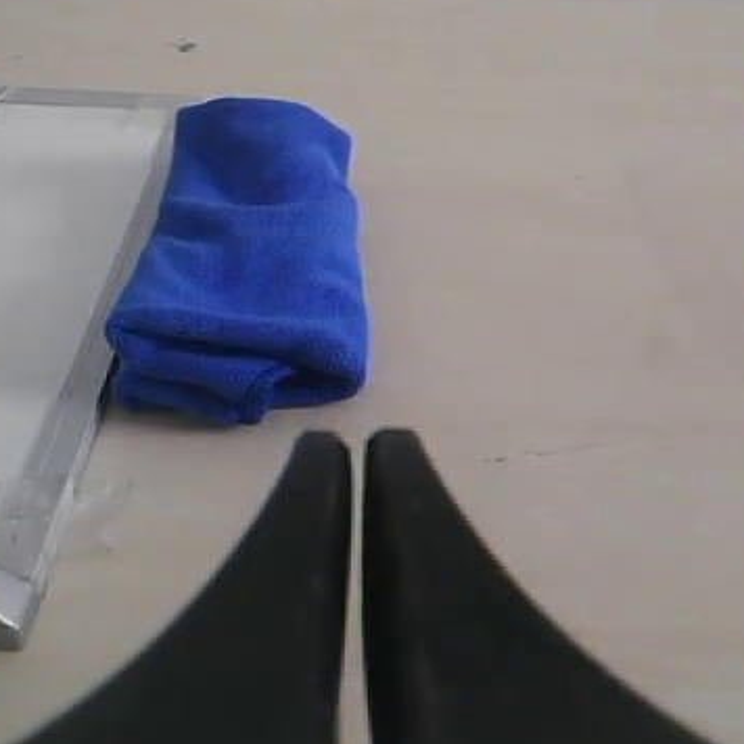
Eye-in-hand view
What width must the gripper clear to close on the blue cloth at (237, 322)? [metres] 0.084 metres
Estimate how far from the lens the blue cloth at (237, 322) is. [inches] 13.9 inches
